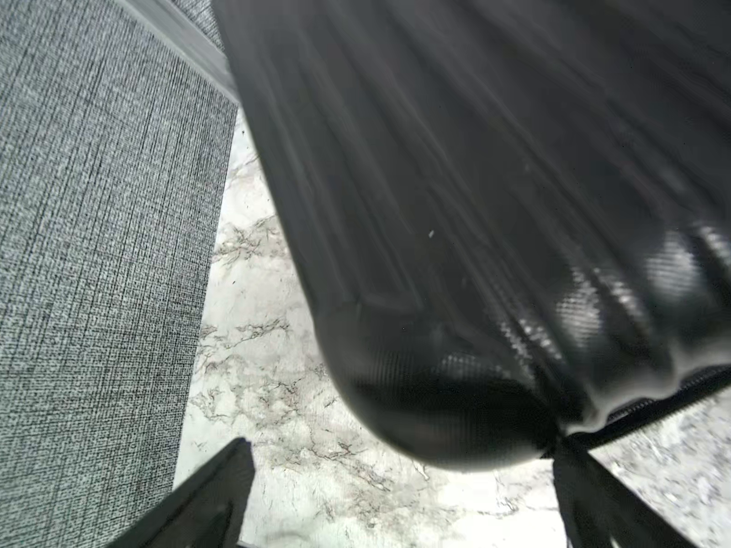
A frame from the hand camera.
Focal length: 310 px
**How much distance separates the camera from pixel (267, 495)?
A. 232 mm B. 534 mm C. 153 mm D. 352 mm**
D

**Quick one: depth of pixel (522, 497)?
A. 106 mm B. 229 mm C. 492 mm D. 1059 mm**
B

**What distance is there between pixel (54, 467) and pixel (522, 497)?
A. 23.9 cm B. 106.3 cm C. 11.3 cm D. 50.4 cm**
D

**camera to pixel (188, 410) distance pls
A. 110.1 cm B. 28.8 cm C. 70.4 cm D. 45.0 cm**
D

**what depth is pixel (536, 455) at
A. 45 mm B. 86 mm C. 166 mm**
B

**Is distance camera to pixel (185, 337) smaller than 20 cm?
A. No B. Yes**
A

